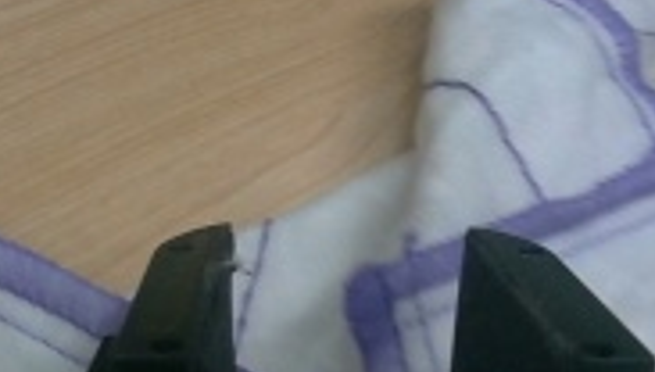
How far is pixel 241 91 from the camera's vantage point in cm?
19.5

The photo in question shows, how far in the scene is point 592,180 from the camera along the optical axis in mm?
170

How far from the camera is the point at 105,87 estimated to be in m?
0.192

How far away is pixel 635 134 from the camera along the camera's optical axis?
0.182 m

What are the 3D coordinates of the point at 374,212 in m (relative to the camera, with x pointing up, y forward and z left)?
(-0.006, 0.174, -0.010)

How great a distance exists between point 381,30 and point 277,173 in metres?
0.055

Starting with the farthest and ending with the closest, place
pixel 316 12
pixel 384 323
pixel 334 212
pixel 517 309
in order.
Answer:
pixel 316 12 > pixel 334 212 > pixel 384 323 > pixel 517 309

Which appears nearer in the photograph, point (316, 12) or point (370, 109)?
point (370, 109)

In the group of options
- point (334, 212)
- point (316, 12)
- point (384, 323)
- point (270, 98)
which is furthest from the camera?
point (316, 12)

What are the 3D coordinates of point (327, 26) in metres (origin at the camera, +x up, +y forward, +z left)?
(0.042, 0.212, 0.001)

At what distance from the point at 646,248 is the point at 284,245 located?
0.076m

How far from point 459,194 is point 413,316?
2.7 cm

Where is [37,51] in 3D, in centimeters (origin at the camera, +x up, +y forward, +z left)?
(3.4, 19.8, 7.4)

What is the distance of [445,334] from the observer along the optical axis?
5.78 inches

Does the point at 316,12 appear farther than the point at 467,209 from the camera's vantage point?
Yes

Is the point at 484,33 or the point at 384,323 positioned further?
the point at 484,33

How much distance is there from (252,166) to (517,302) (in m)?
0.104

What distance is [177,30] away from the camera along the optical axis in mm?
206

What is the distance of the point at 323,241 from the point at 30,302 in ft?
0.207

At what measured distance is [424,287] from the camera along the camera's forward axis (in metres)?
0.152

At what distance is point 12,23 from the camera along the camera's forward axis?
0.667ft

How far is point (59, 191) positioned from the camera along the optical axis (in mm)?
172

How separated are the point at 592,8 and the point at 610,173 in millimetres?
46
